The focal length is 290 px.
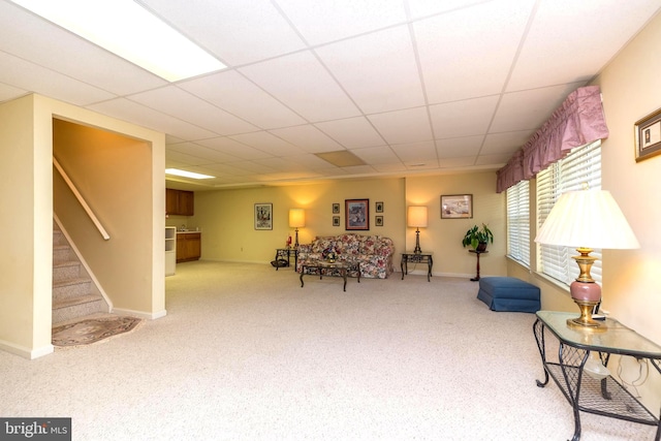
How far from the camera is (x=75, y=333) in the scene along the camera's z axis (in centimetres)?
296

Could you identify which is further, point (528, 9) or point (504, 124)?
point (504, 124)

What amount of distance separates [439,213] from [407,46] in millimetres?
4922

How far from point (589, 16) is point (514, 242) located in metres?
4.41

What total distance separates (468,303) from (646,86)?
10.3ft

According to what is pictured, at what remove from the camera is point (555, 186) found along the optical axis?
322 cm

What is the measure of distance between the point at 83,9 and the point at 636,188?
3204 millimetres

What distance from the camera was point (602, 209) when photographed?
1529 millimetres

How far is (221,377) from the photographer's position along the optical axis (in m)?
2.10

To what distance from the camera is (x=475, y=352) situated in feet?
8.21

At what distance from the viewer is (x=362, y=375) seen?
7.01 ft

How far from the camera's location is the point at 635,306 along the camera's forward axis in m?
1.69

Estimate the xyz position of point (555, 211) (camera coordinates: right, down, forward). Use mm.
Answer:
(1316, -54, 1704)

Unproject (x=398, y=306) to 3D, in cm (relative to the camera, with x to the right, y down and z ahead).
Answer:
(92, 116, 394)

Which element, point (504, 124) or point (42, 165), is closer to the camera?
point (42, 165)

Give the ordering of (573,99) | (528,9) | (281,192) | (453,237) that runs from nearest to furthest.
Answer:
(528,9)
(573,99)
(453,237)
(281,192)

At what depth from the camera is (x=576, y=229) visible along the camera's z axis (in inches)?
60.6

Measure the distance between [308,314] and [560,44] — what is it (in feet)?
10.9

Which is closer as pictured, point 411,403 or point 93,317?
point 411,403

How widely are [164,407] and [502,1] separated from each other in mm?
2864

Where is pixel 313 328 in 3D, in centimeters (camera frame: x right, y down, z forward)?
(-18, 116, 311)

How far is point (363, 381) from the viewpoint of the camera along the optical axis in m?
2.05

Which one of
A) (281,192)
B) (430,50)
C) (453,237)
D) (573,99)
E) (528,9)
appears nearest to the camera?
(528,9)
